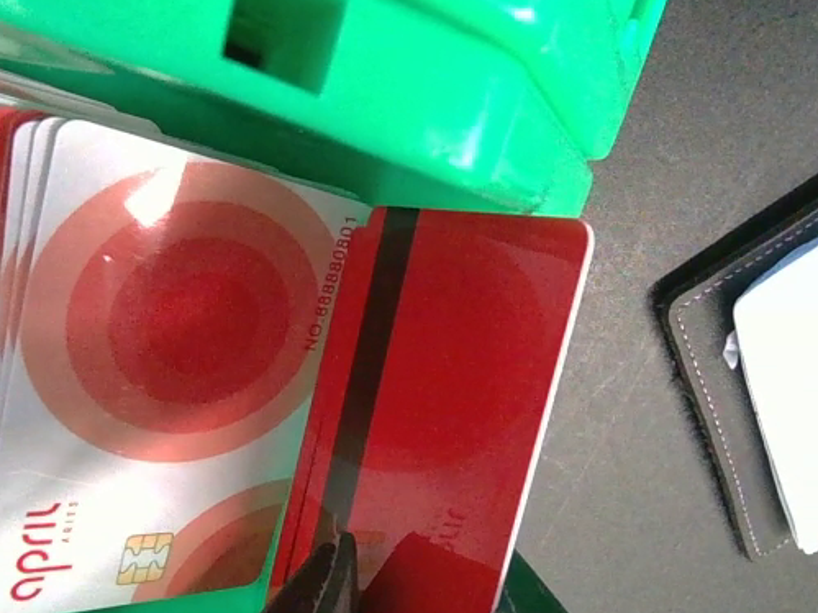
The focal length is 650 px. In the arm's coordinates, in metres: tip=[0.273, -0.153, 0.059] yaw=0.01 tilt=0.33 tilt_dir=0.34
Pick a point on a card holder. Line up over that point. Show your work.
Card holder: pixel (695, 295)
Going straight down, the gripper lands at: (415, 576)
Gap right in the image ≈ 0.085 m
Gap up in the image ≈ 0.025 m
Image right, in the arm's axes = (cos(yaw), sin(yaw)) = (cos(0.01), sin(0.01)) = (1.000, 0.010)
Image up, in the arm's axes = (-sin(yaw), cos(yaw)) = (-0.010, 1.000)
Move = gap right · image right + gap up · image up = 0.085 · (1.000, 0.010) + 0.025 · (-0.010, 1.000) = (0.085, 0.026) m
New position = tip + move = (0.273, -0.153) + (0.085, 0.026) = (0.358, -0.127) m
Distance to move = √(0.085² + 0.026²) = 0.089 m
Already lined up (within 0.02 m)? 0.089 ≥ 0.02, so no
